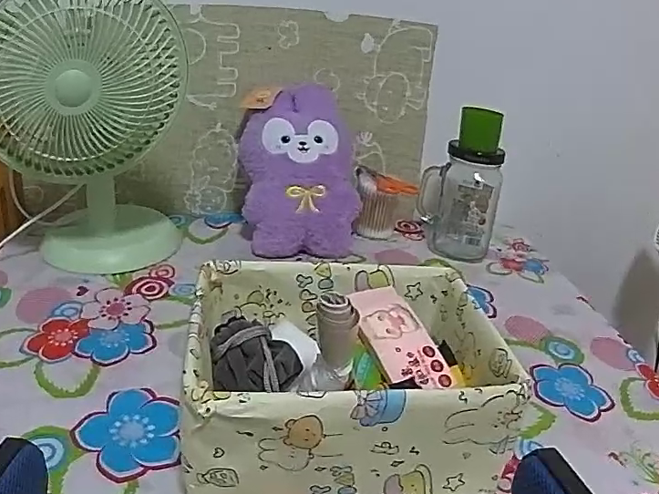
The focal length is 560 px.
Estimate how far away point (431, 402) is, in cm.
28.7
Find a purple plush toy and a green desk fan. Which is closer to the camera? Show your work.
Purple plush toy: at (303, 203), depth ≈ 63.7 cm
Green desk fan: at (76, 64), depth ≈ 45.6 cm
Depths: 45.6 < 63.7
Closer: green desk fan
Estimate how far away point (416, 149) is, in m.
0.762
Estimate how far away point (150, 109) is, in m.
0.512
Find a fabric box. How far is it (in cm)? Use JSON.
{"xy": [252, 450], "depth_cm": 29.3}
